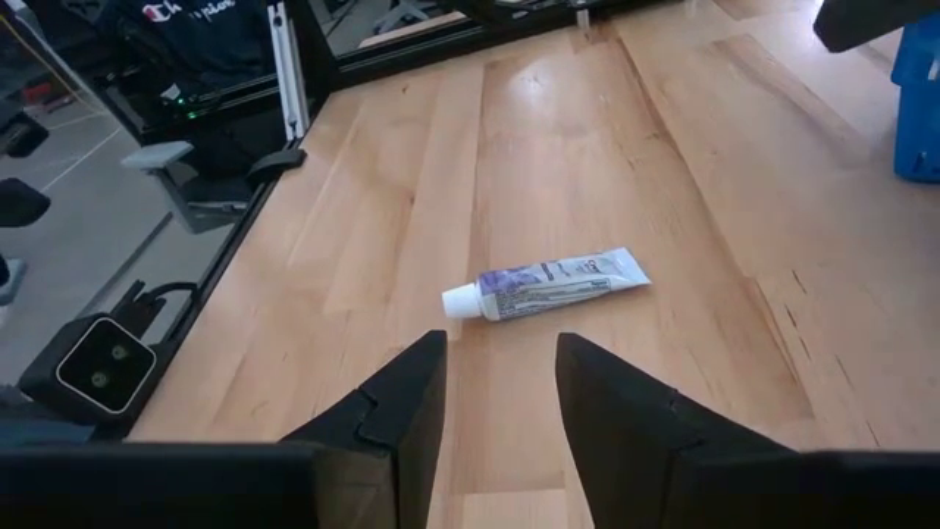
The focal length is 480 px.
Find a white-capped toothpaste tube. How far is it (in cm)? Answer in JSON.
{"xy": [514, 293], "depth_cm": 24.3}
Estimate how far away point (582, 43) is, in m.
0.473
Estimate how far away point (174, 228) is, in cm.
223.2
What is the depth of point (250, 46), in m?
0.615
